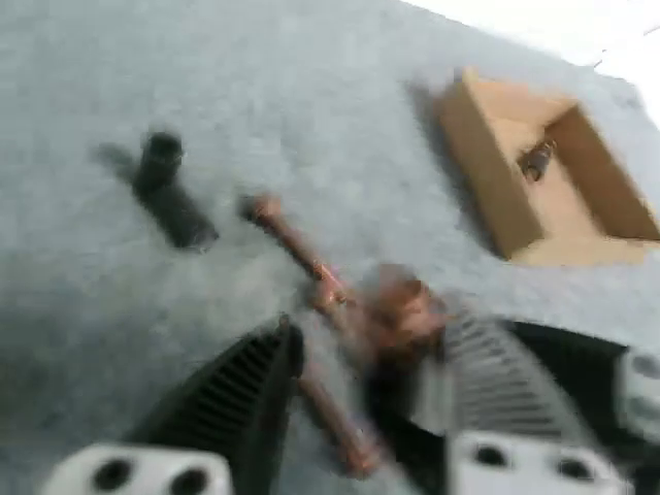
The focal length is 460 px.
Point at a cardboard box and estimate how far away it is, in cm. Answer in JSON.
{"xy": [585, 216], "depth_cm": 37.7}
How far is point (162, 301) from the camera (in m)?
0.196
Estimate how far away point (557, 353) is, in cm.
11.8
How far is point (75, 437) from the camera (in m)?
0.161
